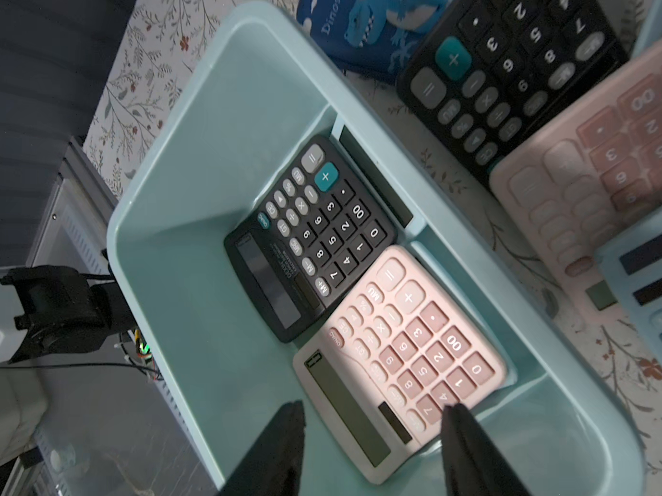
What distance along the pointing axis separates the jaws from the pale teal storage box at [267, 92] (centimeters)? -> Approximately 18.7 cm.
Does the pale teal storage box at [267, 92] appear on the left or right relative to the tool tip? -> Left.
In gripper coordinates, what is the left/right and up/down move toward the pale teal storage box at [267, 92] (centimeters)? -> 8.0 cm to the left; 7.0 cm up.
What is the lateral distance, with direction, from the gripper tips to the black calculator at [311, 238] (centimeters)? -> 6.0 cm to the left.
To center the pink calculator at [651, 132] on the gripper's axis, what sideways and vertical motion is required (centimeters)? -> 14.4 cm to the right; 5.7 cm up.
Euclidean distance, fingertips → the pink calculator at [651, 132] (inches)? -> Approximately 7.6 in.
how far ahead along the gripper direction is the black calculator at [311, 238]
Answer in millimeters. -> Approximately 195 mm.
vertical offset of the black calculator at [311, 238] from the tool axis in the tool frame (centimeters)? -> 4.4 cm down.
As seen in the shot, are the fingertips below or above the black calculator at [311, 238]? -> Below.
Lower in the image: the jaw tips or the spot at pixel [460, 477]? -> The spot at pixel [460, 477].
